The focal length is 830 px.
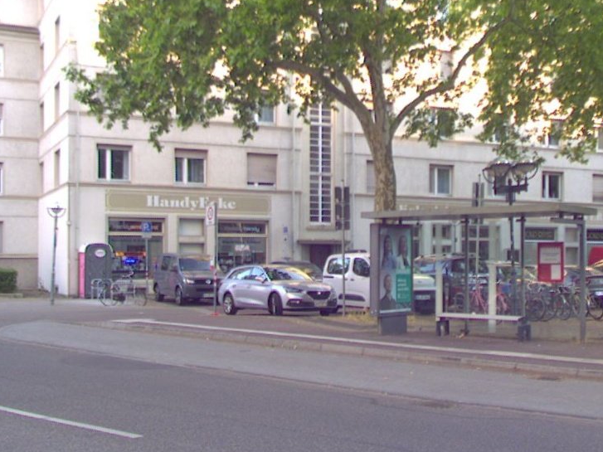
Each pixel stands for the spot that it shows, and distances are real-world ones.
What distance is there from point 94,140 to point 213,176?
5.62m

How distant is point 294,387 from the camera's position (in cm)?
1104

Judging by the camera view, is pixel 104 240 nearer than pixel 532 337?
No

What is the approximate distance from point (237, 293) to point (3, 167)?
24021 mm

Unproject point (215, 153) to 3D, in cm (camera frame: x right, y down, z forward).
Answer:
(-403, -330, 3860)

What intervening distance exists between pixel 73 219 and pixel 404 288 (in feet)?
72.0

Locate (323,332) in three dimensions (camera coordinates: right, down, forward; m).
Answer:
(0.49, 2.25, 17.94)

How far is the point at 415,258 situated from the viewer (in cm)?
1775

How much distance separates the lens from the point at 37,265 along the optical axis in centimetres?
4349

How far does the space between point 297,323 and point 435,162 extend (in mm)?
25322

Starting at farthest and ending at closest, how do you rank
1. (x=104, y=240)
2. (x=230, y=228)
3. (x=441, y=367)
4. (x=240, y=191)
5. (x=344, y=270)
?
(x=230, y=228), (x=240, y=191), (x=104, y=240), (x=344, y=270), (x=441, y=367)

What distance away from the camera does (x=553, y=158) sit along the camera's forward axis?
47417mm

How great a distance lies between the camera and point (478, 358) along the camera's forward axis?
13.5 m

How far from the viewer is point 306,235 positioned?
4057cm

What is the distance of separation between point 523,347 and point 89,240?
82.7ft

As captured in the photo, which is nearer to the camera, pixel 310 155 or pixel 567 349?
pixel 567 349

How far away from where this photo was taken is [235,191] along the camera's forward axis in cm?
3893

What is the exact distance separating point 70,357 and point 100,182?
2292cm

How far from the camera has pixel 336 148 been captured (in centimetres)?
4154

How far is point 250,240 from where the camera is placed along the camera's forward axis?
39.4 meters

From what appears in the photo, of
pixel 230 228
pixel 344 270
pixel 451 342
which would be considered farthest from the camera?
pixel 230 228

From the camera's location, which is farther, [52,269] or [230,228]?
[230,228]

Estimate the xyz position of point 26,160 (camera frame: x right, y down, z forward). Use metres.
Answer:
(-14.44, -3.34, 43.67)
